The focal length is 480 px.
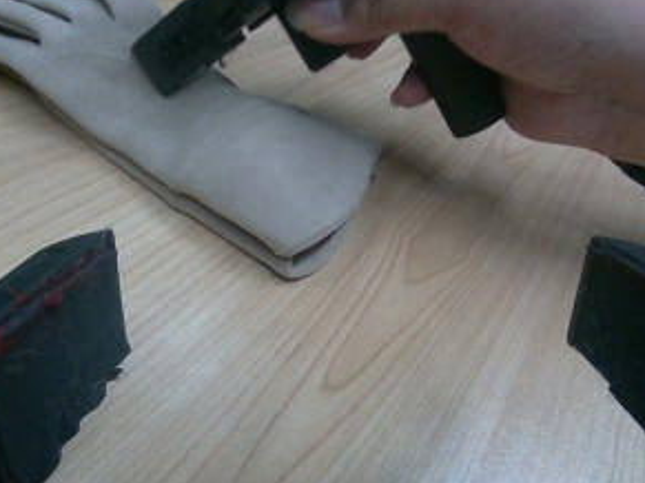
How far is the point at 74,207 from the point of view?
0.604 feet

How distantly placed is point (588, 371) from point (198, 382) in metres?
0.13

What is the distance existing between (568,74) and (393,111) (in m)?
0.14

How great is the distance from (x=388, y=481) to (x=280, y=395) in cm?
3.8

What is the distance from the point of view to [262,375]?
5.77 inches

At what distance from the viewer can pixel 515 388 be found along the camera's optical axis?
6.32 inches

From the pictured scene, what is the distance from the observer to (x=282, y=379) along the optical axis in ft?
0.48

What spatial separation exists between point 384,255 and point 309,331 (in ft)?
0.17

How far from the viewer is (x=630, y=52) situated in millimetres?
145

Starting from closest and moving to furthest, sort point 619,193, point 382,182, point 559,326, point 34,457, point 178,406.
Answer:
point 34,457 → point 178,406 → point 559,326 → point 382,182 → point 619,193

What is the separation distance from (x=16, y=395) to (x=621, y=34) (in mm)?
172

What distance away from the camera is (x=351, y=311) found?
172 mm

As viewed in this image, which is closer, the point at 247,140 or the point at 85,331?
the point at 85,331

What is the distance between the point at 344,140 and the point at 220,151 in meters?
0.05

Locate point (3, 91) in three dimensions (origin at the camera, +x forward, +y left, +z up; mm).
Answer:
(234, 161, 76)

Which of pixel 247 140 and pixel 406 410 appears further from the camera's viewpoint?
pixel 247 140

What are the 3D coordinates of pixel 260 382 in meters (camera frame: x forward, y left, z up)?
(0.145, 0.019, -0.042)

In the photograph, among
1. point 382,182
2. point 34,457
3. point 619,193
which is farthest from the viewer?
point 619,193

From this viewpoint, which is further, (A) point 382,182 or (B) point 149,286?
(A) point 382,182

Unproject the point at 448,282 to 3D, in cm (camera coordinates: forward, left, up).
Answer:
(19.2, -4.9, -1.6)

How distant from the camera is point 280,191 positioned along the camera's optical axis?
0.18 m

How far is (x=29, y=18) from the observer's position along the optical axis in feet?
0.72

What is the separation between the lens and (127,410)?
0.428 feet
